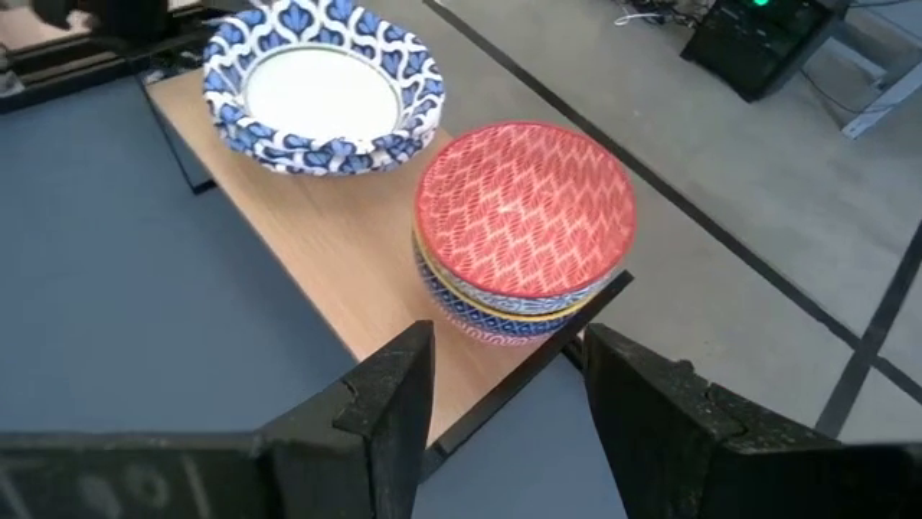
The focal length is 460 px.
What's the depth of the red patterned bowl at pixel 526,216 in this frame (inches)?
10.4
What is the depth gap between the gripper fingertips and the top bowl at pixel 296,48, along the approach direction only (inches)?
14.4
What left-right shift would put the TCP in line with the top bowl at pixel 296,48 (inches)? Positive means right.
-6.5
Which side of the fingers is the red patterned bowl at pixel 526,216 on, and how far over (inches)? Use signs: + is right.
+1.0
Which vertical way does the arm shift, in its camera's picture, to aim straight at the top bowl at pixel 296,48?
up
